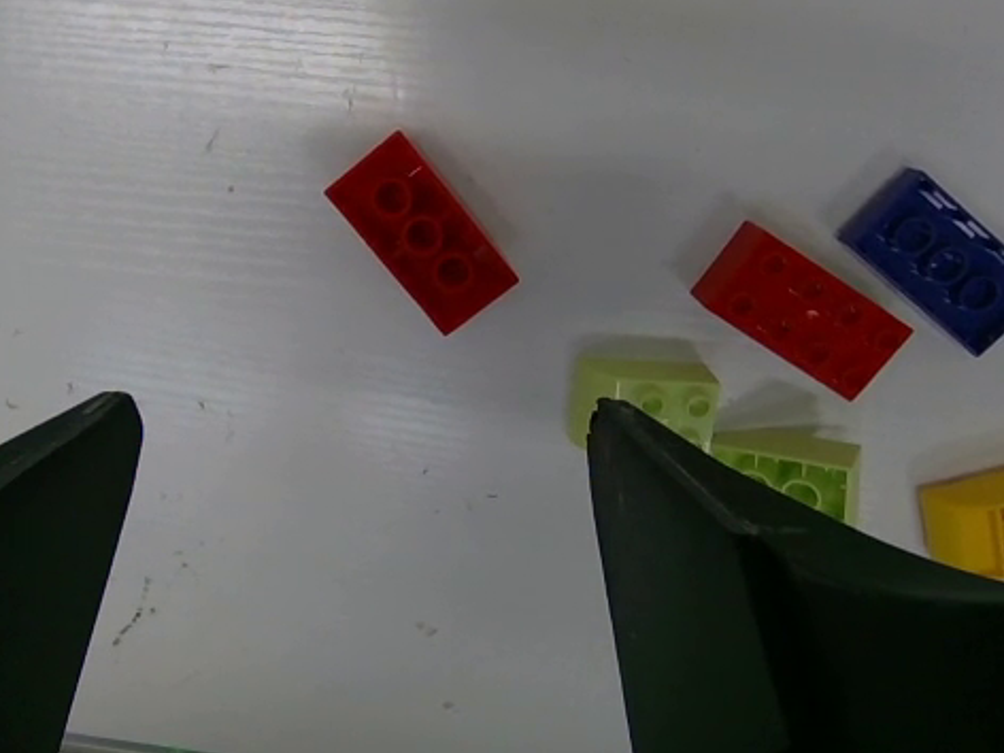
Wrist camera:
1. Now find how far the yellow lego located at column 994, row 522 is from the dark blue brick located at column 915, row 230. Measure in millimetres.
Around 110 millimetres
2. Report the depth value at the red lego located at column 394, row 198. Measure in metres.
Around 0.271 metres
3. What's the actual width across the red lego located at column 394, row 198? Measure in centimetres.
Around 3.1 centimetres
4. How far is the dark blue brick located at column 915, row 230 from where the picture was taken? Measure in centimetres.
Around 27.6 centimetres
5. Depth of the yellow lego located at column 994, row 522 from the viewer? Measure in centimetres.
Around 29.4 centimetres
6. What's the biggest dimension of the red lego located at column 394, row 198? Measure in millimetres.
Around 63 millimetres
